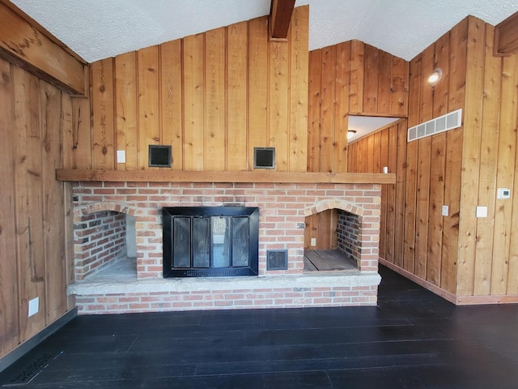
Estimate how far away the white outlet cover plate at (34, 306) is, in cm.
170.2
